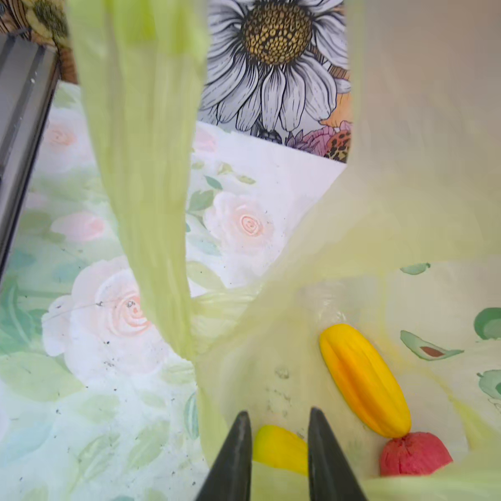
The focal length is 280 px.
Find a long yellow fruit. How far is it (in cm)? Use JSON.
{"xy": [363, 378], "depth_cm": 29.8}
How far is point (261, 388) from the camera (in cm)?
28.4
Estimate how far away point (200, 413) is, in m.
0.252
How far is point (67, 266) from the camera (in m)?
0.262
